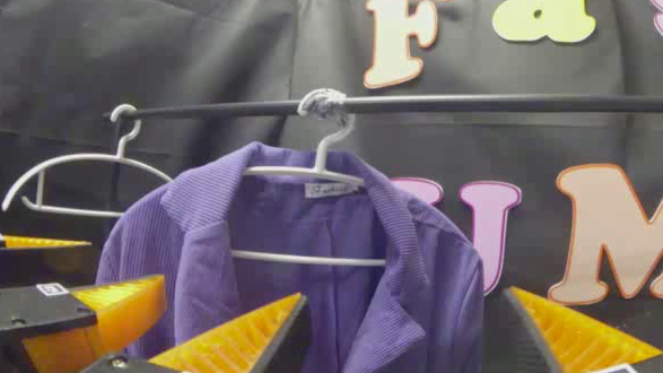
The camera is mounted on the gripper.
the shirt at (355, 296) depth (from camera):
33.2 centimeters
pixel (566, 88) z-depth:
57.3 centimeters
measured depth of pixel (188, 75):
74.5 centimeters
